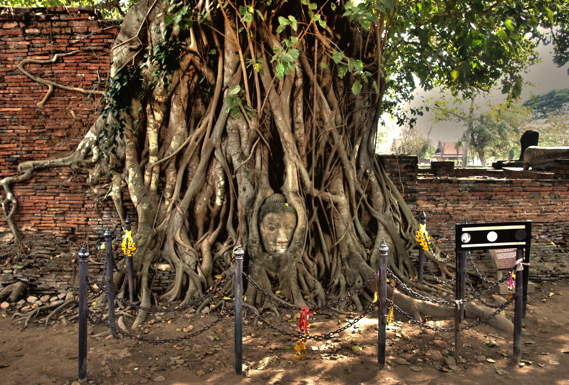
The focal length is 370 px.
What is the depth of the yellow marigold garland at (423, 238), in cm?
506.6
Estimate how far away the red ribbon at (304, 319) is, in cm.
352.7
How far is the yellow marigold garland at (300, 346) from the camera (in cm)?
349.6
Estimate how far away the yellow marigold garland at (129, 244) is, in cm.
465.6
